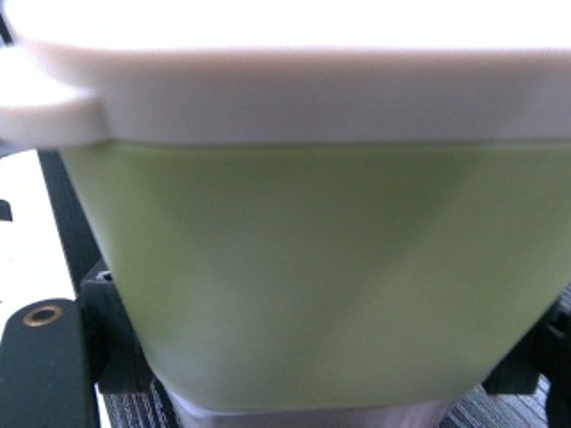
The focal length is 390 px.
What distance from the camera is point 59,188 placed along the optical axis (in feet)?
1.691

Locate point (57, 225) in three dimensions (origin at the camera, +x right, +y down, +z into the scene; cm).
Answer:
(-28.4, 1.5, 46.7)

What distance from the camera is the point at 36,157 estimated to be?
1.870ft

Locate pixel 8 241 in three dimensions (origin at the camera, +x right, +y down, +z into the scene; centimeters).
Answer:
(-33.4, 3.3, 44.6)

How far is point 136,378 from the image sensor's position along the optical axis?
7.9 cm

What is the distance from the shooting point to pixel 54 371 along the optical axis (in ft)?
0.187

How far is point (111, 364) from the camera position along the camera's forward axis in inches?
3.06

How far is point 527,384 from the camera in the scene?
85mm

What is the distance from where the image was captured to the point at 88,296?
7.5cm

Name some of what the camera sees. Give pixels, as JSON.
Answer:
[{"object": "green wall", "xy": [350, 268]}, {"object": "lid", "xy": [332, 61]}]

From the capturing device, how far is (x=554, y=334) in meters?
0.076
